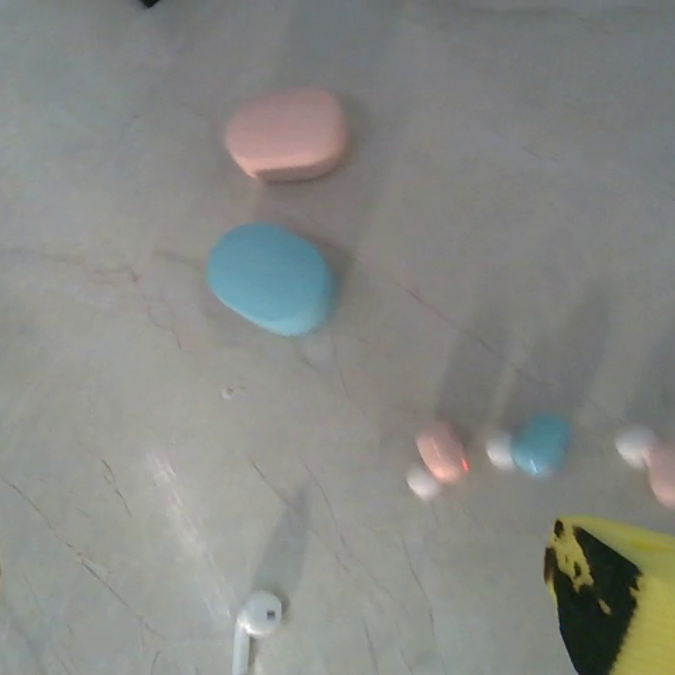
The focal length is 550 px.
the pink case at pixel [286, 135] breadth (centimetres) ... 5.9
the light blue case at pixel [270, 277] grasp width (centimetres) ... 4.3
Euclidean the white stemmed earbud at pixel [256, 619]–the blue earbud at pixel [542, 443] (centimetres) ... 12.4
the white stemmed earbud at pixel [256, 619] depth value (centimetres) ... 21.1
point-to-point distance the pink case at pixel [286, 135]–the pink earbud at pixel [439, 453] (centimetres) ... 15.8
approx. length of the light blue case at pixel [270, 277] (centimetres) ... 6.1
